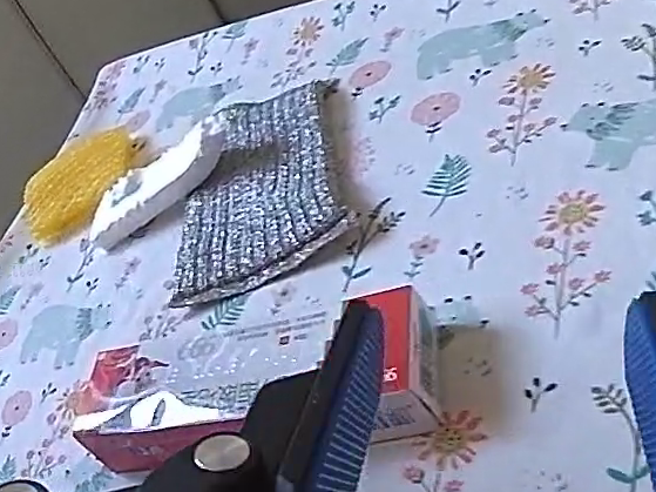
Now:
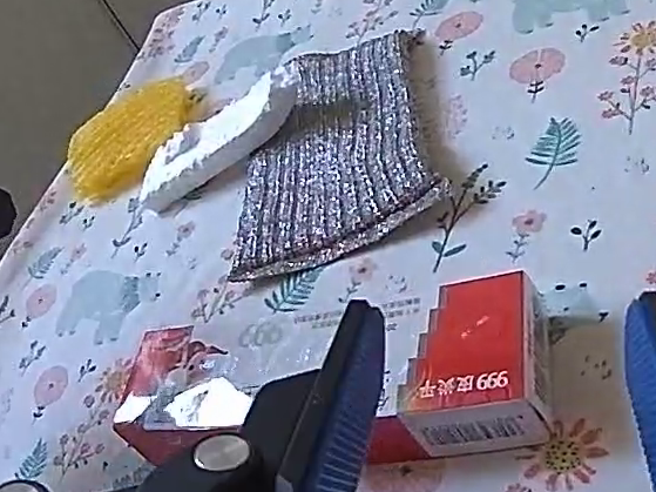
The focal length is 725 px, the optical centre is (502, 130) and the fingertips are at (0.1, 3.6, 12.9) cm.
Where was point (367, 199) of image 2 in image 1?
[286, 231]
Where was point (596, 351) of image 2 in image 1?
[478, 353]
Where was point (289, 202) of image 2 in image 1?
[220, 237]
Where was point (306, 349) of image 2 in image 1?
[234, 357]
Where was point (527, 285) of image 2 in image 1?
[415, 299]
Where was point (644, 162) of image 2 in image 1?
[523, 190]
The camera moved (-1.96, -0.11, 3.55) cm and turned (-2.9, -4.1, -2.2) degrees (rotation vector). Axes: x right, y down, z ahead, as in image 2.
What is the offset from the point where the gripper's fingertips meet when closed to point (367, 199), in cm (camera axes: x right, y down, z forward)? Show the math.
In image 1: (286, 231)
Lens distortion: too large to triangulate
Depth by eye ≈ 25.4 cm
Right of the camera = (x − centre x) × depth / focal length = (367 − 502) × 25.4 / 725 = -4.7 cm
Down from the camera = (y − centre y) × depth / focal length = (199 − 130) × 25.4 / 725 = 2.4 cm
Offset = (right, down, depth) − fingertips = (-4.7, 2.4, 25.4) − (0.1, 3.6, 12.9) = (-4.8, -1.2, 12.5) cm
Would closing now pinch that exact spot? no
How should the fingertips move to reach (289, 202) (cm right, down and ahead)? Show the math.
In image 1: (220, 237)
Lens distortion: too large to triangulate
Depth by eye ≈ 27.0 cm
Right of the camera ≈ -8.2 cm
Down from the camera ≈ 2.8 cm
Offset = (right, down, depth) − fingertips = (-8.2, 2.8, 27.0) − (0.1, 3.6, 12.9) = (-8.3, -0.8, 14.1) cm
Would closing now pinch that exact spot? no
